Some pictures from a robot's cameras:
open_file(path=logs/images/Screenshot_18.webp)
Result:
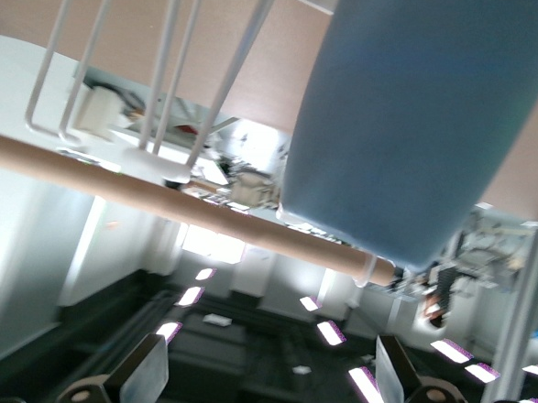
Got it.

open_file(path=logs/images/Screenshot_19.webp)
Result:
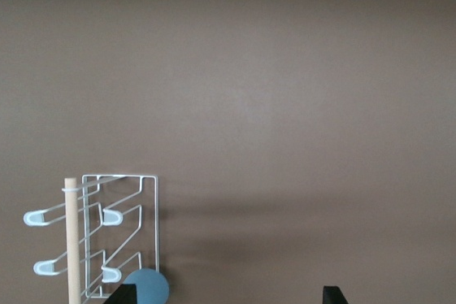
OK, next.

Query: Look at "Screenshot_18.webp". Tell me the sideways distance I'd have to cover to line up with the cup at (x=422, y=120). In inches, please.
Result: Right 2.1 inches
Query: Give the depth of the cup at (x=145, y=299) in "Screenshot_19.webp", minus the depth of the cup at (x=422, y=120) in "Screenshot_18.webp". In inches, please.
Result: 14.1 inches
